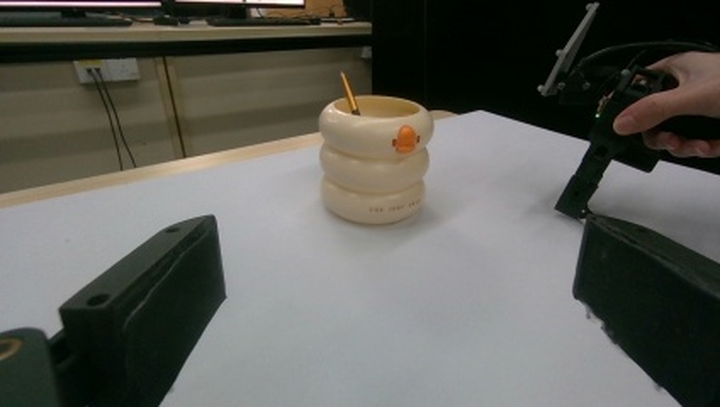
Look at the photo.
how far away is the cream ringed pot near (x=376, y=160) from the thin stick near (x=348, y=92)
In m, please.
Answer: That's roughly 0.086 m.
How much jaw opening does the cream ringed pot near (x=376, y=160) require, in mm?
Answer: Looks like 97 mm.
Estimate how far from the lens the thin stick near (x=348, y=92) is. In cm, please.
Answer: Roughly 34.8 cm from the viewpoint.
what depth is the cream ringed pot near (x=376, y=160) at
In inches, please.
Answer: Looks like 12.0 in.
